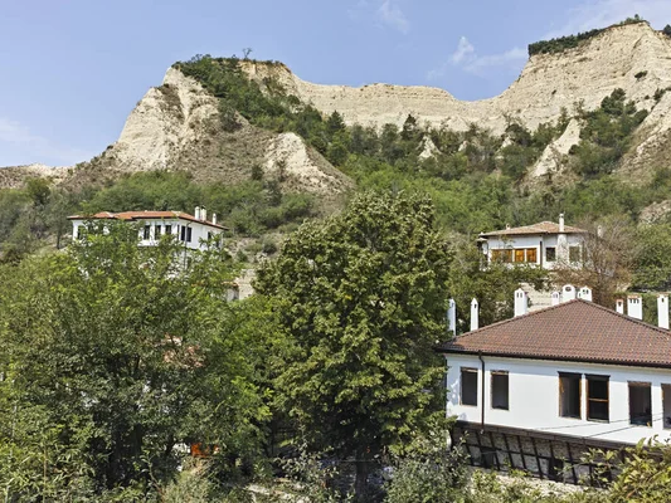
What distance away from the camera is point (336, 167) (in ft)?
239

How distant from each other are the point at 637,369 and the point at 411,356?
6250mm

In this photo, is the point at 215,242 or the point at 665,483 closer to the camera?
the point at 665,483

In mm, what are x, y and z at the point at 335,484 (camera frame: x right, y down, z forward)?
(4, 7577, 17020)

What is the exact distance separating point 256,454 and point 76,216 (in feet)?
111

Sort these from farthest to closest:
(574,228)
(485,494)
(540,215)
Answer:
(540,215) → (574,228) → (485,494)

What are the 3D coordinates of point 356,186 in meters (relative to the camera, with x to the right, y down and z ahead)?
(2.75, -8.29, 66.95)

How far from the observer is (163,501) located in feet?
32.4

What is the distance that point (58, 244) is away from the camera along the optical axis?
54.3 metres

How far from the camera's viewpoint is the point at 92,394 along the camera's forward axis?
426 inches

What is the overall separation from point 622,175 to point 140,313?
64267 mm

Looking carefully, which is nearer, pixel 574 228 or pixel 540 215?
pixel 574 228

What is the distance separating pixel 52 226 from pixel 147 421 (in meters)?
55.5

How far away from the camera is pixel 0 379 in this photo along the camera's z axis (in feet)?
47.5

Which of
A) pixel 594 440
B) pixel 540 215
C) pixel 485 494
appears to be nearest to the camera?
pixel 485 494

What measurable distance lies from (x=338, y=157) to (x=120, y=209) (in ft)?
102

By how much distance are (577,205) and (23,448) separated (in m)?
53.3

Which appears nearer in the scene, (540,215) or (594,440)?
(594,440)

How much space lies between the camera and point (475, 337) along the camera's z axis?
56.9 ft

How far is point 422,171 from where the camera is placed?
77.8 metres

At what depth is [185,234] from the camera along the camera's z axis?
40.2m

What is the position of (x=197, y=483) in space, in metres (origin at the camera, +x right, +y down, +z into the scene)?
(-2.60, 4.37, 9.92)

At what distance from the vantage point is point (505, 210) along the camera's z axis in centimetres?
5650
